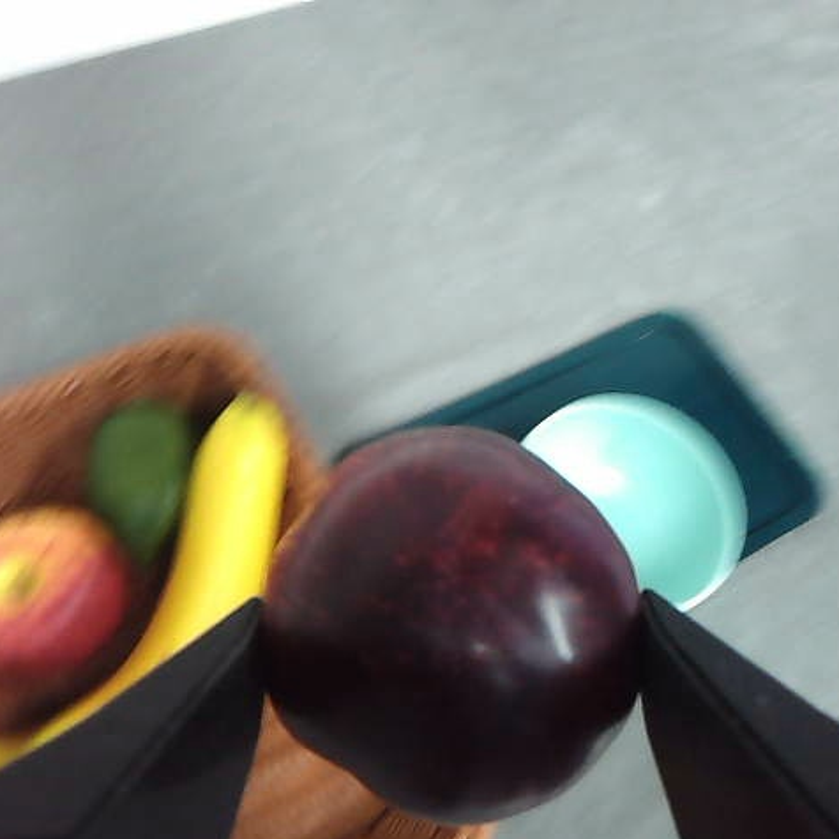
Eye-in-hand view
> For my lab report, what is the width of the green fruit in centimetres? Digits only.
4.5
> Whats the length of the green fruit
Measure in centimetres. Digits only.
7.4
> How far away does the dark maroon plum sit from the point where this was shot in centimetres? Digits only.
10.2
